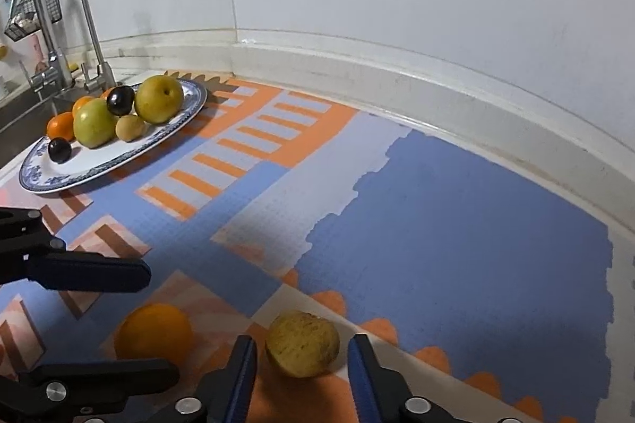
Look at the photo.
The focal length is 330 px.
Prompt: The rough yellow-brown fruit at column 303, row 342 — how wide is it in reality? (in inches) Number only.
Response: 1.1

